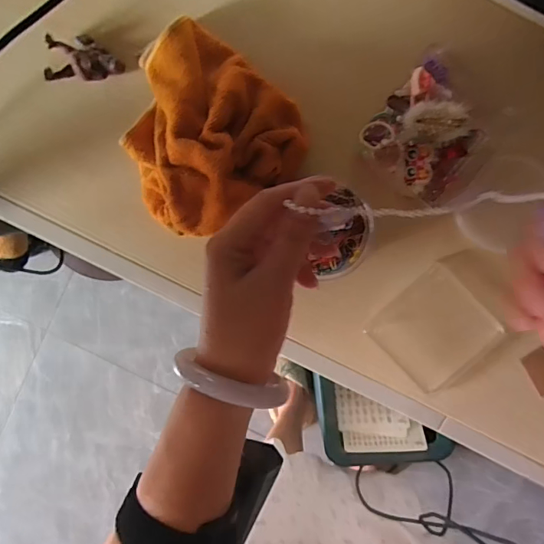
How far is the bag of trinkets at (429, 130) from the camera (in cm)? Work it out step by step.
Edge pixels: (446, 69), (366, 155)
Physical size ~ 10.1 cm
Apparent size = sqrt((446 - 366)**2 + (155 - 69)**2) = 117 px
Focal length ~ 430 px
Depth = focal length * physical size / apparent size = 430 * 10.1 / 117 = 37.1 cm
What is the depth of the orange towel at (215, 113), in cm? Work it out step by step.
Edge pixels: (148, 48), (297, 177)
Physical size ~ 16.3 cm
Apparent size = sqrt((297 - 148)**2 + (177 - 48)**2) = 197 px
Depth = focal length * physical size / apparent size = 430 * 16.3 / 197 = 35.6 cm
